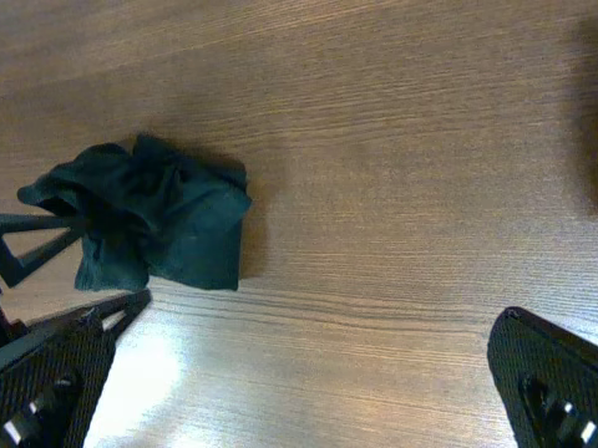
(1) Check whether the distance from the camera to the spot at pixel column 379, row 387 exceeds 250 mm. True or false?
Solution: True.
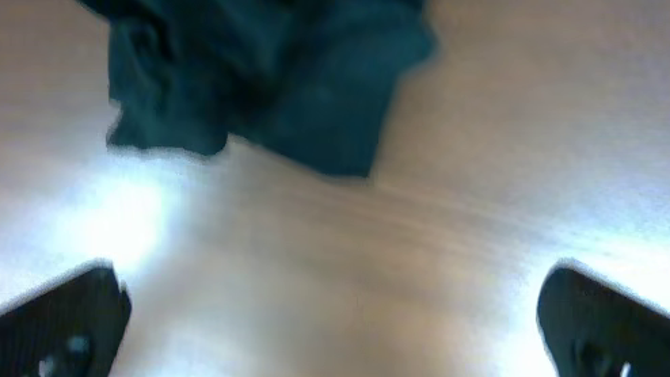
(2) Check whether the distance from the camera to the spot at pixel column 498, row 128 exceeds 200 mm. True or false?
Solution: True.
